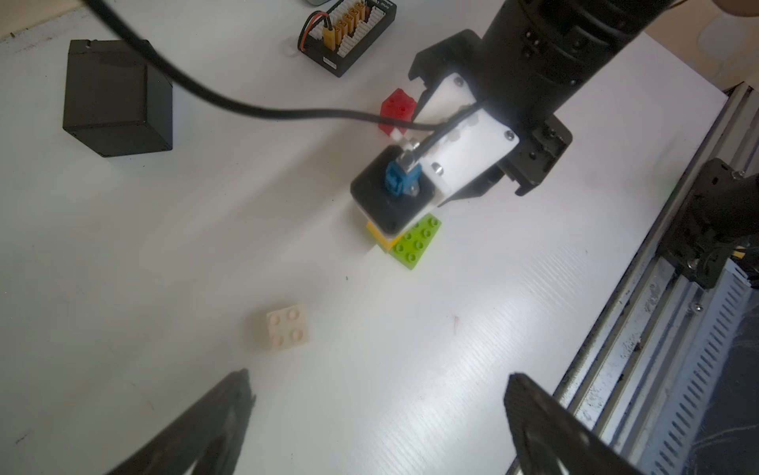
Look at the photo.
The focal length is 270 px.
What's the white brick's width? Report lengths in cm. 3.2 centimeters
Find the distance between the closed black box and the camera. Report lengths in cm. 25.3 centimeters
